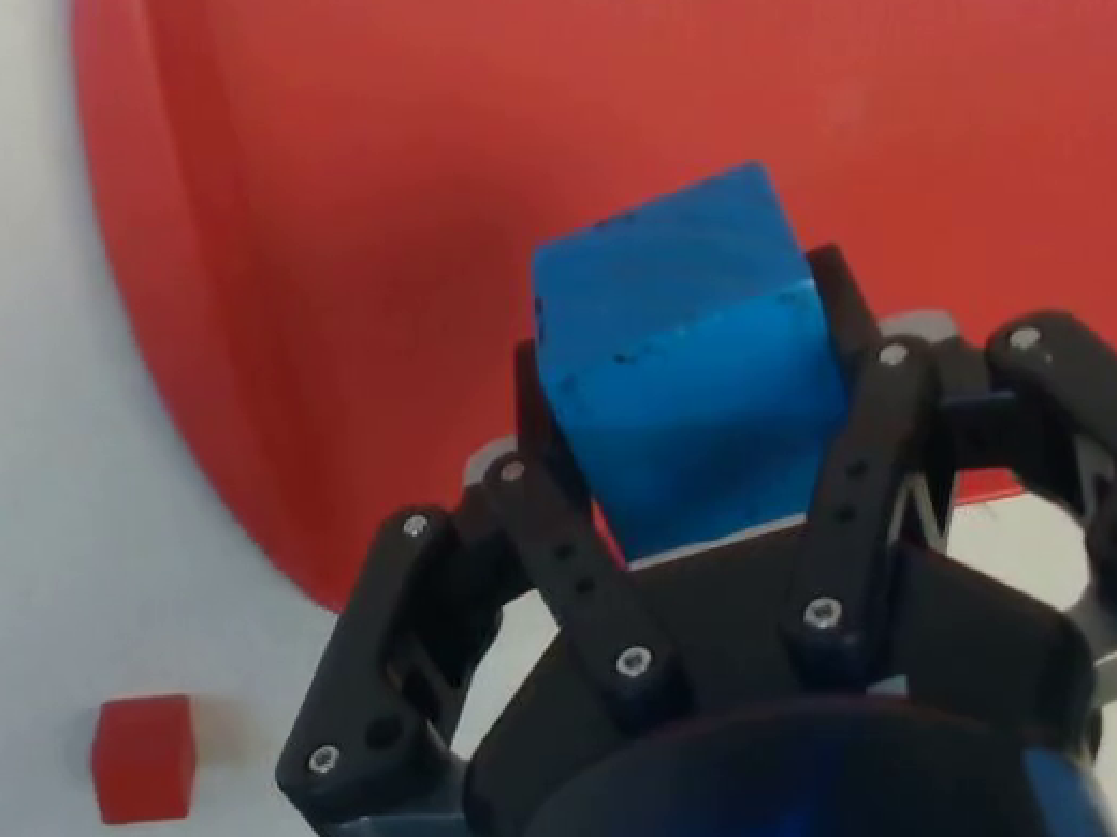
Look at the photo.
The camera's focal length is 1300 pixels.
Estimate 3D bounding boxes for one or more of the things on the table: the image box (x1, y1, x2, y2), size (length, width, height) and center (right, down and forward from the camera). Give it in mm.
small red cube: [90, 695, 198, 824], [33, 32, 27], [-138, 113, 429] mm

